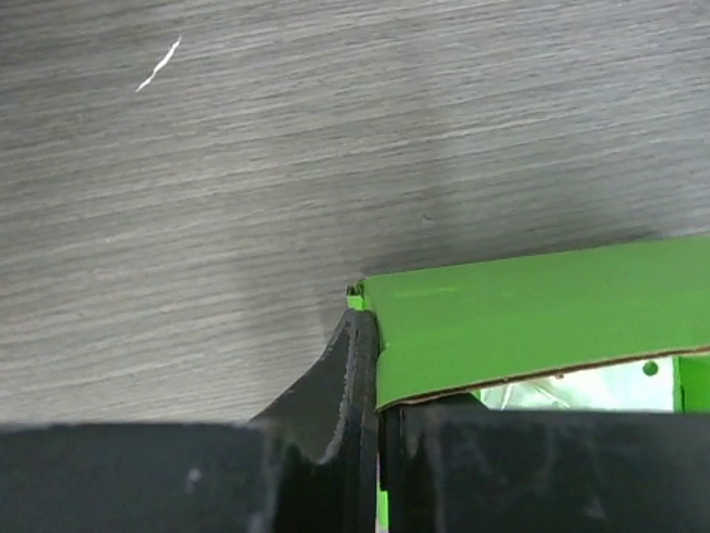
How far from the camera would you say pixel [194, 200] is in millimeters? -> 223 millimetres
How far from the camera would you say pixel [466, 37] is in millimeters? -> 213 millimetres
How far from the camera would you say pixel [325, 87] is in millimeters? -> 217 millimetres
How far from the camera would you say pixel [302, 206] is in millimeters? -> 221 millimetres
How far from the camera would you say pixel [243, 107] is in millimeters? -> 219 millimetres
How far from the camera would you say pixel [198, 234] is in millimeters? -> 224 millimetres
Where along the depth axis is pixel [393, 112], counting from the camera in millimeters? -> 217 millimetres
